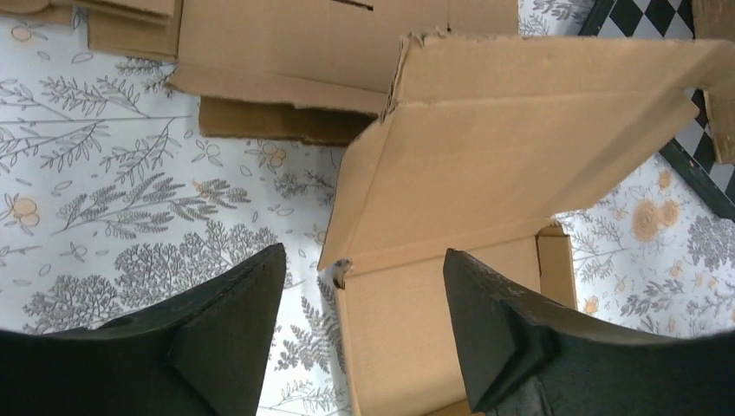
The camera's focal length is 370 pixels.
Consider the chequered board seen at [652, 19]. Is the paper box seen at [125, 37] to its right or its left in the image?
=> Left
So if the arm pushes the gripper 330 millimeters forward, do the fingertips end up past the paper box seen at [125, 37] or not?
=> Yep
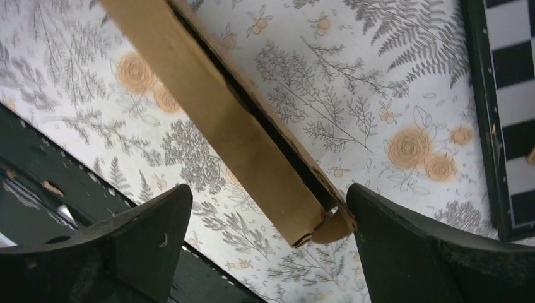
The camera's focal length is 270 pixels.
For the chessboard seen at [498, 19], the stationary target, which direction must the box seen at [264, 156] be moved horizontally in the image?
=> Right
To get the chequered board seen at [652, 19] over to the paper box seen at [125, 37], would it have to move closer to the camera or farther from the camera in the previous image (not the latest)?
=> Closer
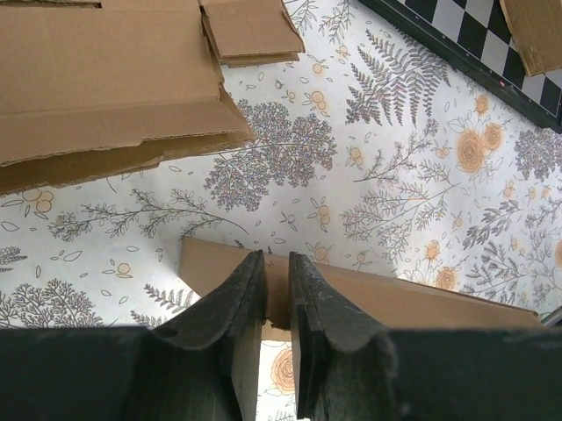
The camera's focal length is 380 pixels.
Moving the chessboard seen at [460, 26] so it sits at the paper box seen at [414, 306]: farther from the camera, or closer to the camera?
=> Closer
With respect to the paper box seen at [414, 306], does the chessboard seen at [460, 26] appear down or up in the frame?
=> Up
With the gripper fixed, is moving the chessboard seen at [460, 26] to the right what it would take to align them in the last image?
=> Nope
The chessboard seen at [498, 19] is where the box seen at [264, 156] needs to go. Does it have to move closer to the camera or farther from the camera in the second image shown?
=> Farther
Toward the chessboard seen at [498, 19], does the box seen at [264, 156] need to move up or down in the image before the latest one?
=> Up
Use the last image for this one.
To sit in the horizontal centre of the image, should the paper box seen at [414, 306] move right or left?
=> Left
